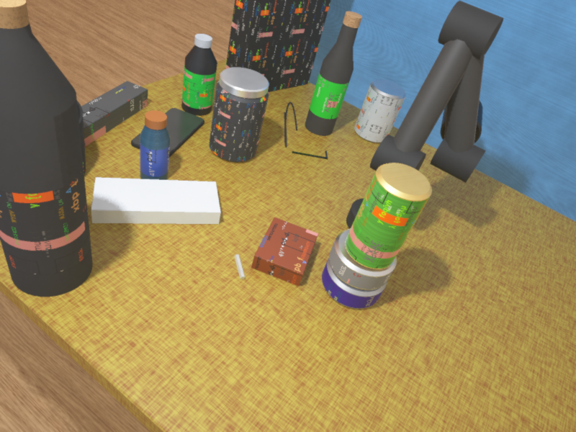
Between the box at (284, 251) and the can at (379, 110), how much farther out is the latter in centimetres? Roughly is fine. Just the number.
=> 27
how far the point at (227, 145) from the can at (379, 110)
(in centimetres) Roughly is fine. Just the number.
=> 33
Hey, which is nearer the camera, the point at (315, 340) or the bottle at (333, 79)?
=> point at (315, 340)
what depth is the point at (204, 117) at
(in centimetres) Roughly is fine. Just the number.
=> 86
